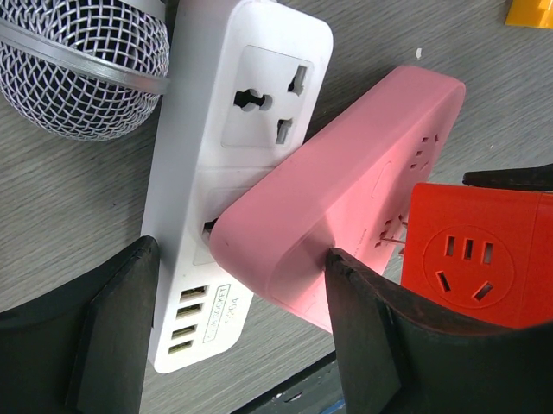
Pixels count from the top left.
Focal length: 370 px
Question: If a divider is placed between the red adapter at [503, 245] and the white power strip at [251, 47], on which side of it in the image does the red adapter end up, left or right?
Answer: Right

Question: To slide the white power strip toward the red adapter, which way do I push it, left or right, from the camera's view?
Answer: Right

